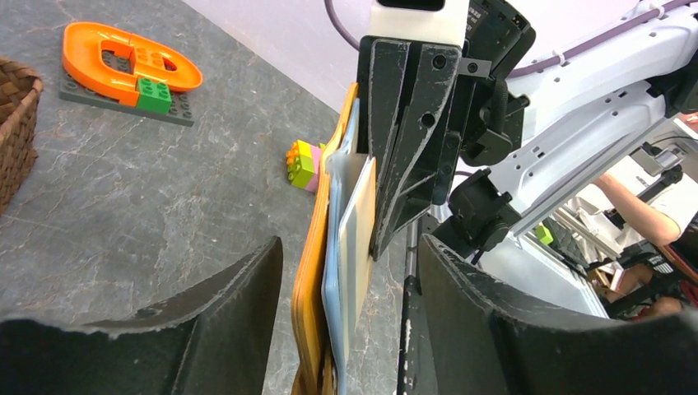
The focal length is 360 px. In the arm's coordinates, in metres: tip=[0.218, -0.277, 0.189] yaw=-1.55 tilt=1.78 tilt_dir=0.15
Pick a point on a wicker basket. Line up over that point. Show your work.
Wicker basket: pixel (20, 80)
Going straight down, the gripper lands at: (350, 242)
Gap right in the picture ≈ -0.211 m
Gap up in the picture ≈ 0.143 m
Picture right, in the arm's axes = (cos(yaw), sin(yaw)) = (cos(-1.55), sin(-1.55)) = (0.021, -1.000)
Picture up, in the arm's axes = (-sin(yaw), cos(yaw)) = (1.000, 0.021)
Move = gap right × picture right + gap up × picture up = -0.211 × (0.021, -1.000) + 0.143 × (1.000, 0.021) = (0.139, 0.214) m
New position = tip + move = (0.218, -0.277) + (0.139, 0.214) = (0.357, -0.063) m
Distance to move = √(0.139² + 0.214²) = 0.255 m
Lined up already (within 0.02 m)? 0.255 ≥ 0.02, so no
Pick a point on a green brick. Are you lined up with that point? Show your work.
Green brick: pixel (153, 98)
Going straight down, the gripper lands at: (350, 242)
Gap right in the picture ≈ -0.164 m
Gap up in the picture ≈ 0.266 m
Picture right, in the arm's axes = (cos(yaw), sin(yaw)) = (cos(-1.55), sin(-1.55)) = (0.021, -1.000)
Picture up, in the arm's axes = (-sin(yaw), cos(yaw)) = (1.000, 0.021)
Move = gap right × picture right + gap up × picture up = -0.164 × (0.021, -1.000) + 0.266 × (1.000, 0.021) = (0.263, 0.170) m
New position = tip + move = (0.218, -0.277) + (0.263, 0.170) = (0.481, -0.107) m
Distance to move = √(0.263² + 0.170²) = 0.313 m
Lined up (within 0.02 m)? 0.313 ≥ 0.02, so no
